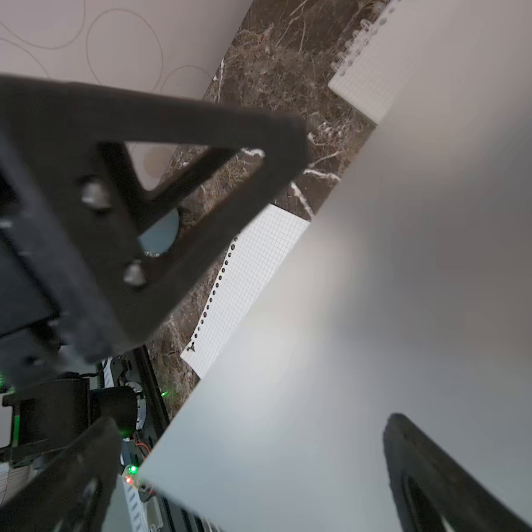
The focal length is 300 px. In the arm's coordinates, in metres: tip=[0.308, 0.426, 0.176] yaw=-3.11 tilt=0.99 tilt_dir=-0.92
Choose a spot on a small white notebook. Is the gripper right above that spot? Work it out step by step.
Small white notebook: at (221, 322)
Where the gripper would land: (401, 392)
Offset right in the image ≈ -0.186 m
Offset up in the image ≈ 0.057 m
Image right, in the arm's axes = (cos(yaw), sin(yaw)) = (cos(-3.11), sin(-3.11)) = (-1.000, -0.032)
Image up, in the arm's axes = (-sin(yaw), cos(yaw)) = (0.032, -1.000)
Move = offset right * image right + offset up * image up = -0.186 * (-1.000, -0.032) + 0.057 * (0.032, -1.000) = (0.188, -0.051) m
Target = tip + move = (0.308, 0.426) + (0.188, -0.051) = (0.496, 0.375) m
Distance to move = sqrt(0.188^2 + (-0.051)^2) = 0.195 m
Lined up (within 0.02 m)? 0.195 >= 0.02, so no
